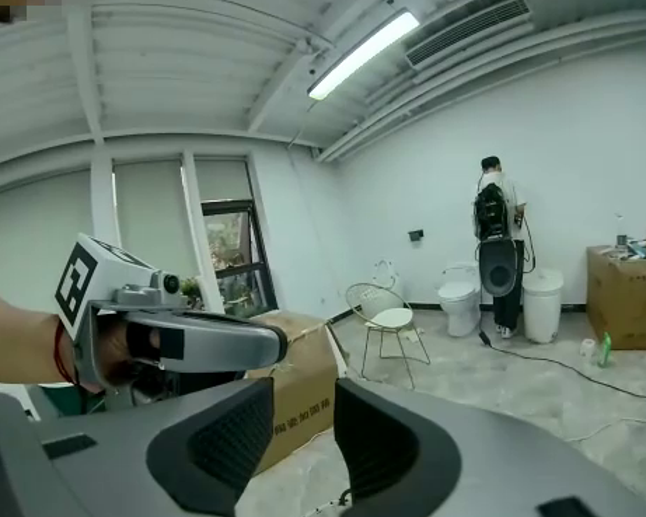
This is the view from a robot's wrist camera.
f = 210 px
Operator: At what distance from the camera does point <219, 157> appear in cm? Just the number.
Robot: 244
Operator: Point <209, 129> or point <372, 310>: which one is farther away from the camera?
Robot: point <372, 310>
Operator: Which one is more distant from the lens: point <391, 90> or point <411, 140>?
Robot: point <411, 140>
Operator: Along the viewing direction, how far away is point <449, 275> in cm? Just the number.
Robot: 228
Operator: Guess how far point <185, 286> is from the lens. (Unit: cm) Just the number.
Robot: 205
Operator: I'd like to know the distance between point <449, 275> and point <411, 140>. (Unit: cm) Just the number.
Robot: 176
